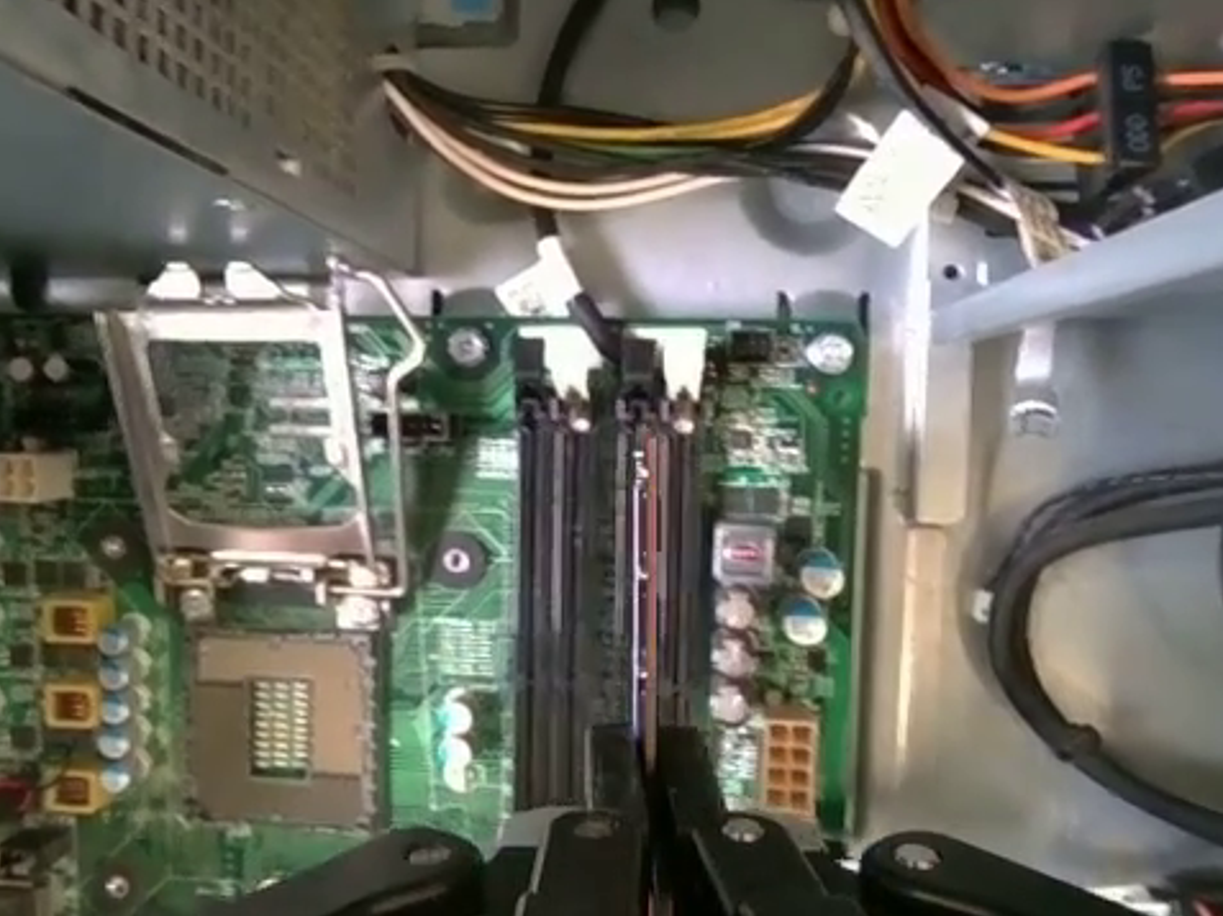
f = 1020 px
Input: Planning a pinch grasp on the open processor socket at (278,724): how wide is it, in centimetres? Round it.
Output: About 4 cm
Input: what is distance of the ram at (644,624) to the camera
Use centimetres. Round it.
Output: About 19 cm
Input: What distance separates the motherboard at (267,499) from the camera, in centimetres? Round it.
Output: About 21 cm
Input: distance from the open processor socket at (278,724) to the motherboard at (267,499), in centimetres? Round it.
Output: About 5 cm
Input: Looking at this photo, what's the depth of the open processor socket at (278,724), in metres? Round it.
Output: About 0.21 m
